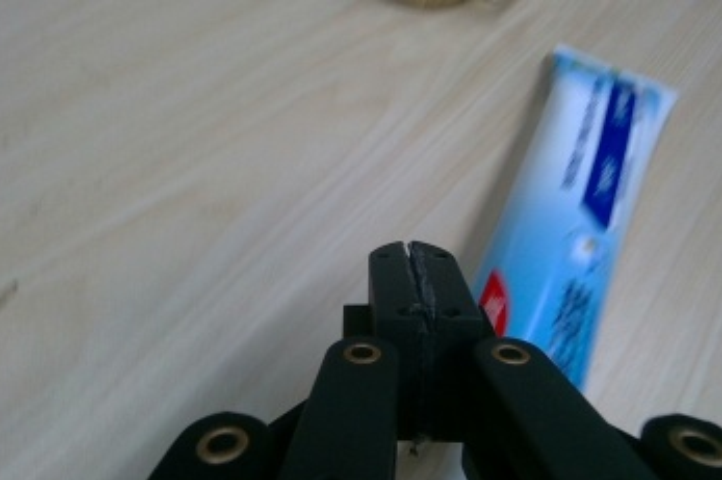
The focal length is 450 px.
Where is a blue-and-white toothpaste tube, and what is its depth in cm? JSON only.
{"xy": [550, 256], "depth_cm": 15.5}
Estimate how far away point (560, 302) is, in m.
0.15
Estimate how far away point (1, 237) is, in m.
0.15
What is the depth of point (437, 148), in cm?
18.6
